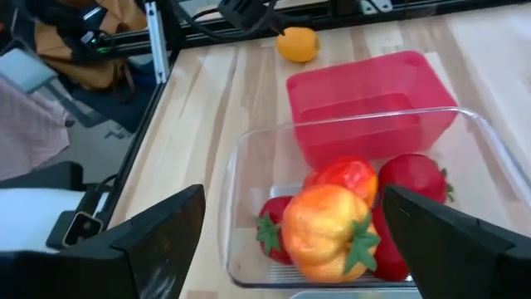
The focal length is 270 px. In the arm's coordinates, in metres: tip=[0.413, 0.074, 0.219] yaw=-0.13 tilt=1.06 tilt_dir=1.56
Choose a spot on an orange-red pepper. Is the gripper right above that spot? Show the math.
Orange-red pepper: at (326, 230)
Spot straight below the gripper: (314, 276)
Gap right in the picture ≈ 0.013 m
Gap up in the picture ≈ 0.024 m
Picture right, in the arm's axes = (cos(yaw), sin(yaw)) = (cos(-0.13), sin(-0.13)) = (0.992, -0.130)
Picture up, in the arm's axes = (-sin(yaw), cos(yaw)) = (0.130, 0.992)
Move = gap right · picture right + gap up · picture up = 0.013 · (0.992, -0.130) + 0.024 · (0.130, 0.992) = (0.016, 0.022) m
Target = tip + move = (0.413, 0.074) + (0.016, 0.022) = (0.429, 0.096) m
Distance to move = √(0.016² + 0.022²) = 0.027 m
Lined up (within 0.02 m)? 0.027 ≥ 0.02, so no
